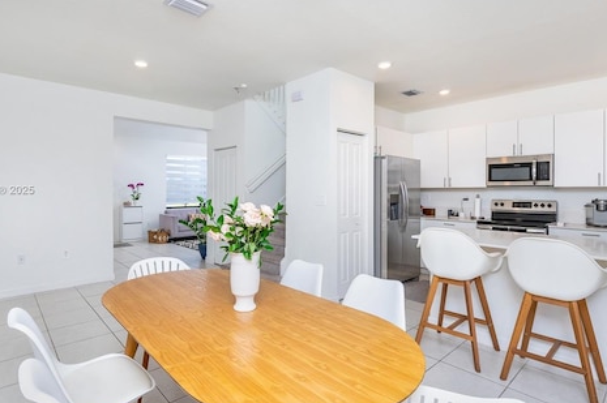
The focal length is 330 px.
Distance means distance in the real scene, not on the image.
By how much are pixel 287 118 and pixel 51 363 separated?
3446mm

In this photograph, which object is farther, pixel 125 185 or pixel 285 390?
pixel 125 185

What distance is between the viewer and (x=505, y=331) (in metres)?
2.78

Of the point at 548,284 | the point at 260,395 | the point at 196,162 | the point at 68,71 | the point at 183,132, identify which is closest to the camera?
the point at 260,395

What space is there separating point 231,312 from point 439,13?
2612 mm

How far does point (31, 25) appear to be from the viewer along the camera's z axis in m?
2.59

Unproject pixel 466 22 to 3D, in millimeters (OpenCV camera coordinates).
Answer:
(1312, -1456, 2733)

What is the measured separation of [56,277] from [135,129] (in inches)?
167

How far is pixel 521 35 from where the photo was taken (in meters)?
2.99

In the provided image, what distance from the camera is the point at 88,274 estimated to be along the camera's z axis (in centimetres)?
435

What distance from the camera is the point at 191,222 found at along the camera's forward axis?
69.9 inches

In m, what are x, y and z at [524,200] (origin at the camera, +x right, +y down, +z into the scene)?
(2.96, -0.03, 4.68)

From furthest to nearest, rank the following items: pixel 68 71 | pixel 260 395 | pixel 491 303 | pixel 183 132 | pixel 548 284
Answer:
pixel 183 132 → pixel 68 71 → pixel 491 303 → pixel 548 284 → pixel 260 395

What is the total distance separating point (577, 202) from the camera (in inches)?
172

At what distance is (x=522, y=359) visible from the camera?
2.66 m

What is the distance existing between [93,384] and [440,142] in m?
5.09

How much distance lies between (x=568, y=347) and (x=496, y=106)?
361 centimetres

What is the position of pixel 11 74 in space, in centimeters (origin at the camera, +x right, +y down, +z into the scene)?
(-351, -152, 372)

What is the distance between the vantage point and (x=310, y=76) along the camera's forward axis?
3.85 meters

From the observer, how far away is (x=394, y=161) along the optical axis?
453 cm

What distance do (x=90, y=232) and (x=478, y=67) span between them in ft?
17.1

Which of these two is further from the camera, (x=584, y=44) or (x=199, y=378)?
(x=584, y=44)

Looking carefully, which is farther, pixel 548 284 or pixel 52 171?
pixel 52 171
